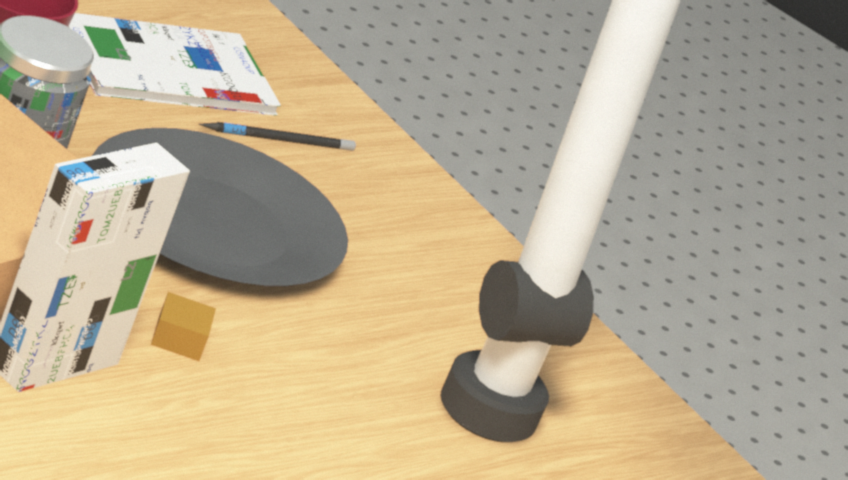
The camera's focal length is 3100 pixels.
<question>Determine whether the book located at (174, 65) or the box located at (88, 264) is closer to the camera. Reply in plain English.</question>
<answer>Of the book located at (174, 65) and the box located at (88, 264), the one in front from the camera's view is the box.</answer>
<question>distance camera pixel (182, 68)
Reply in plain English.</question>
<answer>The camera is separated from pixel (182, 68) by 267 cm.</answer>
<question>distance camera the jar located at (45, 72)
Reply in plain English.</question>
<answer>From the viewpoint of this photo, the jar located at (45, 72) is 236 cm away.</answer>
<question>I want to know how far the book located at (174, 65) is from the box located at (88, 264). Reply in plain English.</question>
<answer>The straight-line distance between the book located at (174, 65) and the box located at (88, 264) is 53 cm.</answer>
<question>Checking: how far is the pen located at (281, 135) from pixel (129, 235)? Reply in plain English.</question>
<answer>Between the pen located at (281, 135) and pixel (129, 235), the distance is 47 cm.</answer>
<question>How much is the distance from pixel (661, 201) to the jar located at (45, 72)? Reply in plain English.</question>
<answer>The segment joining pixel (661, 201) and the jar located at (45, 72) has a length of 231 cm.</answer>
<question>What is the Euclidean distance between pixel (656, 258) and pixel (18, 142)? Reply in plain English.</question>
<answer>Going straight from pixel (656, 258) to pixel (18, 142) covers 221 cm.</answer>
